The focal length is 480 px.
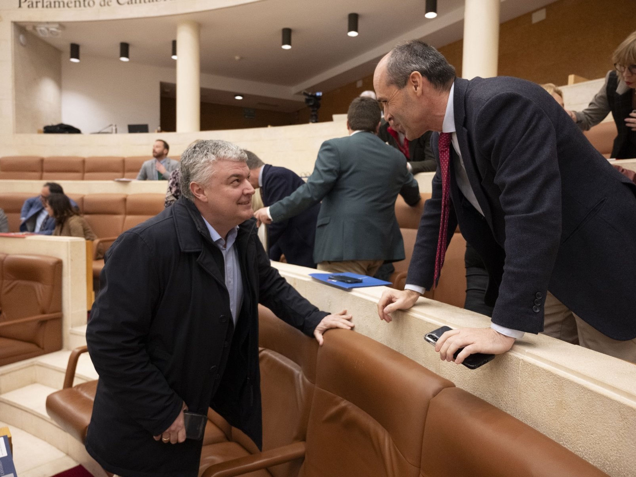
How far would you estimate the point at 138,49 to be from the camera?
36.5 ft

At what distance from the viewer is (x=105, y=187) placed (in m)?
6.32

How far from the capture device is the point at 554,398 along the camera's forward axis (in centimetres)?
87

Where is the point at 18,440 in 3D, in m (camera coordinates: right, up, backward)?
(-1.83, -1.24, -2.94)

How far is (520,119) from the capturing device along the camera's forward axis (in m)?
0.91

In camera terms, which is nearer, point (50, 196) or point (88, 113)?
point (50, 196)

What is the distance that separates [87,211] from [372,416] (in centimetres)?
516

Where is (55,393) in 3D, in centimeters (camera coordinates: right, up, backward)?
(-134, -79, -245)

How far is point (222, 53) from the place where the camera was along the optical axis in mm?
11497

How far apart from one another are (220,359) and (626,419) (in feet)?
3.59

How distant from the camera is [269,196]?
2.61 m

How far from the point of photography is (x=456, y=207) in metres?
1.21

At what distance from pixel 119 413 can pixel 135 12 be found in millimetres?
9573

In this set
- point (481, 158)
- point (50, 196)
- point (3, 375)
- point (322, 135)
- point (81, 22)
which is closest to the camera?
point (481, 158)

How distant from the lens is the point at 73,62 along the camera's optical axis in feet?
37.4

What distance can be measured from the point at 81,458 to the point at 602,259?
2780 mm

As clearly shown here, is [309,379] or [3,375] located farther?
[3,375]

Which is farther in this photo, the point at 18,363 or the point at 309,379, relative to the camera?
the point at 18,363

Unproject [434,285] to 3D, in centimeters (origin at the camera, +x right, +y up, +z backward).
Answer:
(34, -13, -137)

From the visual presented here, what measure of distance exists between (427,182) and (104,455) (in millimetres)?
2873

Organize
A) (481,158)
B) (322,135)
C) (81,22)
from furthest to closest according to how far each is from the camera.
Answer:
(81,22) > (322,135) > (481,158)

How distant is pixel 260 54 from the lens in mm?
11640

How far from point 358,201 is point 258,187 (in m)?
0.74
